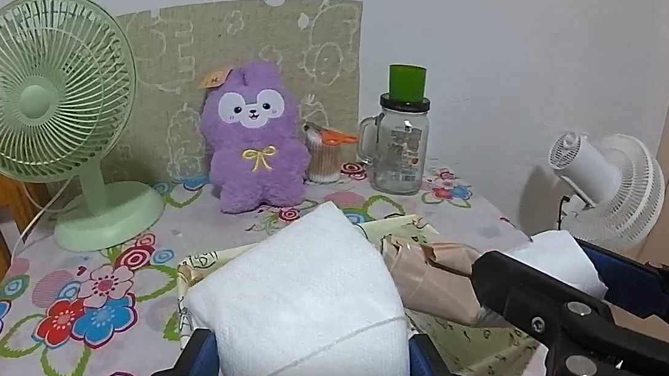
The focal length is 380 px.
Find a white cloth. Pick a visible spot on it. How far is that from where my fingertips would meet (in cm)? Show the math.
Where the fingertips would meet: at (307, 338), depth ≈ 13.1 cm
White cloth: at (306, 318), depth ≈ 11.0 cm
Forward = object depth - fingertip depth = 11.0 - 13.1 = -2.1 cm
Right of the fingertips ≈ 0.0 cm
Down from the fingertips ≈ -1.1 cm
Distance = √(forward² + right² + down²) = √((-2.1)² + 0.0² + (-1.1)²) = 2.4 cm
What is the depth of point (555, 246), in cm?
12.3
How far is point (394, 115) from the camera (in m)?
0.493
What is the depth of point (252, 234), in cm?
46.3
